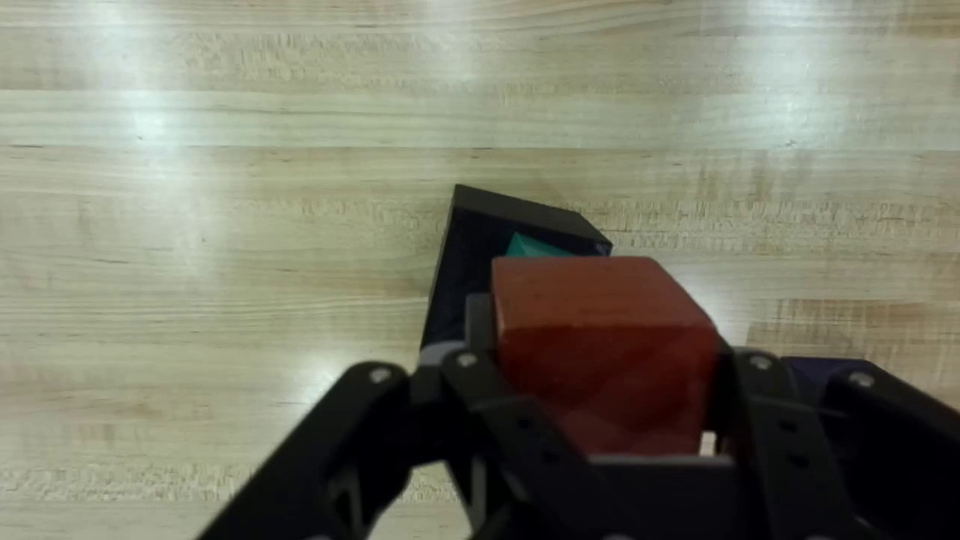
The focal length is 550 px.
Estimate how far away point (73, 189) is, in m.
0.28
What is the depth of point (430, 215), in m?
0.29
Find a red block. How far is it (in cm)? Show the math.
Pixel: (608, 334)
Endpoints: (498, 356), (715, 356)
Size in the image = 715 - 498 = 217 px
Physical size: about 5.2 cm
Distance = focal length * physical size / size in the image = 550 * 5.2 / 217 = 13.2 cm
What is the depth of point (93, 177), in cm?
28.0
